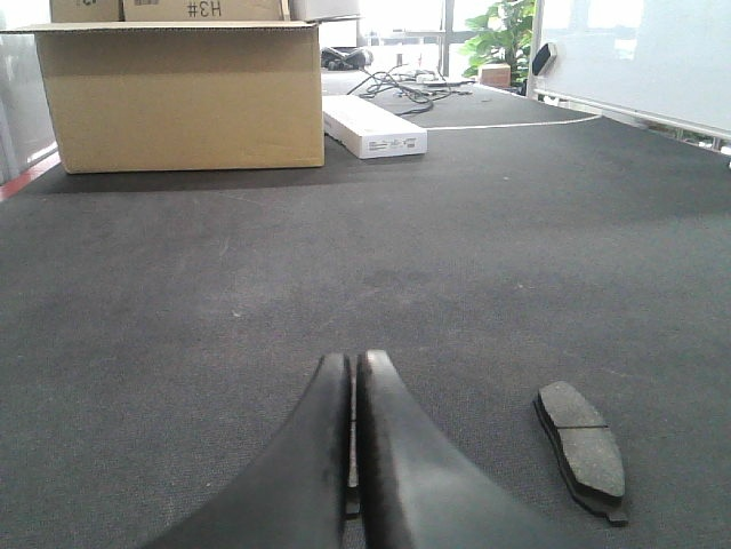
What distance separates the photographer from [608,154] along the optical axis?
1.102m

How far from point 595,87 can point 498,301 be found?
1264 mm

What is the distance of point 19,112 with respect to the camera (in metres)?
1.113

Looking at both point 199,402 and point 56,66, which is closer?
point 199,402

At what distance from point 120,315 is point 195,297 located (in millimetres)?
69

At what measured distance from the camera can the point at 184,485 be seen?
0.334 metres

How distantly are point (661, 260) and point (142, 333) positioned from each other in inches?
21.52

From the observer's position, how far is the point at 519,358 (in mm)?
450

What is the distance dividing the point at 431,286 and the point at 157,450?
308 mm

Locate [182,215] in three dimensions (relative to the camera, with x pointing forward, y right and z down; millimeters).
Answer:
(803, -241, -50)

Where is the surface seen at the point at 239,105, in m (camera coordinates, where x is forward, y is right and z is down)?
(0.991, -0.198, -0.254)

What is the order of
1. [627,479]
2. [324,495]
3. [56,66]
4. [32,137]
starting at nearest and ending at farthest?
1. [324,495]
2. [627,479]
3. [56,66]
4. [32,137]

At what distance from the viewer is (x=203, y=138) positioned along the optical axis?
1.007 meters

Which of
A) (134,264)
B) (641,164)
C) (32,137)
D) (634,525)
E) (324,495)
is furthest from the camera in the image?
(32,137)

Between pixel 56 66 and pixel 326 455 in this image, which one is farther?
pixel 56 66

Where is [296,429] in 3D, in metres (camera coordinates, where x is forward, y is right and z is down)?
(0.091, -0.009, 0.029)

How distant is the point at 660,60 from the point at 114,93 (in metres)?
1.180

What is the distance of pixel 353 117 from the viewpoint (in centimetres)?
127.8

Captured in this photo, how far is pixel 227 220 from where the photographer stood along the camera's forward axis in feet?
2.554

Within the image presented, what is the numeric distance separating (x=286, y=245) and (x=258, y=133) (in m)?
0.393

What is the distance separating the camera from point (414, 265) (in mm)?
621

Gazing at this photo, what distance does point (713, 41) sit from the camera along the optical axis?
1.156m
